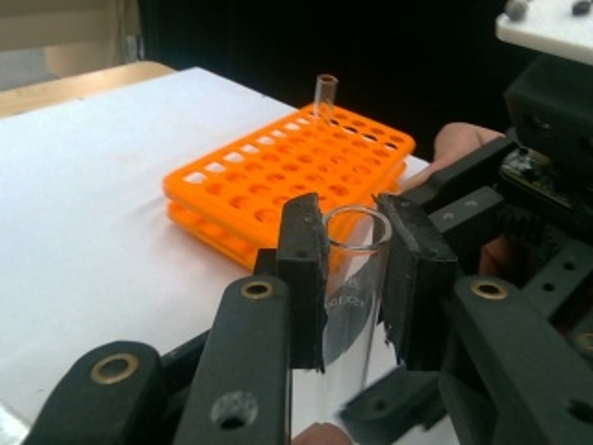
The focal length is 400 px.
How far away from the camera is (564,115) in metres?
0.104

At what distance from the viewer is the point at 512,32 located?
10.9 centimetres

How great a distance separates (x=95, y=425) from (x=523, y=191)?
0.443 feet

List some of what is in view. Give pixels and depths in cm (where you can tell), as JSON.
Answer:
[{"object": "orange rack", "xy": [286, 175], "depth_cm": 32.4}, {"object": "glass test tube", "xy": [353, 279]}]

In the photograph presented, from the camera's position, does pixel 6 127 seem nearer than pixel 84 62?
Yes

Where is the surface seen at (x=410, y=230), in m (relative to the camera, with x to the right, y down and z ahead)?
(0.025, 0.002, 0.089)

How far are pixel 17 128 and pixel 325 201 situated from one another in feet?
1.055

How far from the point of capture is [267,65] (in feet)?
4.193

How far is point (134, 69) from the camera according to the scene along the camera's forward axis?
2.016 ft

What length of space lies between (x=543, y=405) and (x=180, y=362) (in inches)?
2.19

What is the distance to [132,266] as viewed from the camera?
11.39 inches

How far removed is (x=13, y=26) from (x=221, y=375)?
1796mm

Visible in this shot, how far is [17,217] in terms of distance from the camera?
0.307 m

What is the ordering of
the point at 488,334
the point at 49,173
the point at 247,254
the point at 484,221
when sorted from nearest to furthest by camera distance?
the point at 488,334 < the point at 484,221 < the point at 247,254 < the point at 49,173

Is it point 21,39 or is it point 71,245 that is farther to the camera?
point 21,39

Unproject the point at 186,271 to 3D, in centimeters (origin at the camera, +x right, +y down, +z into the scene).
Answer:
(-7.9, 3.6, 29.3)

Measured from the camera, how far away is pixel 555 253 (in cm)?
12.5

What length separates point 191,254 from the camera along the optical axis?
307 millimetres
